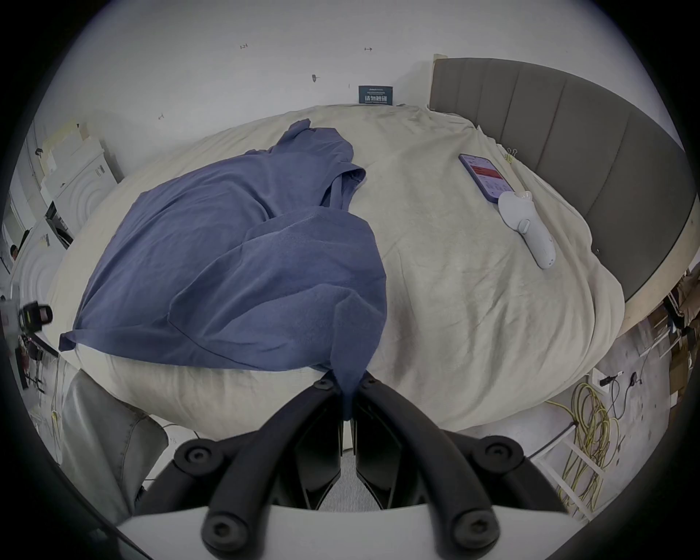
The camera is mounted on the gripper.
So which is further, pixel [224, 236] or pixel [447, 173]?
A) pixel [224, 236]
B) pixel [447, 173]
B

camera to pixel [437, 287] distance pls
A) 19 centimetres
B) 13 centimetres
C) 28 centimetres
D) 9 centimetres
A

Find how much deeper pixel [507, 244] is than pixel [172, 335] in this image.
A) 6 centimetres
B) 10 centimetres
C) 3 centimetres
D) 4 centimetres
A

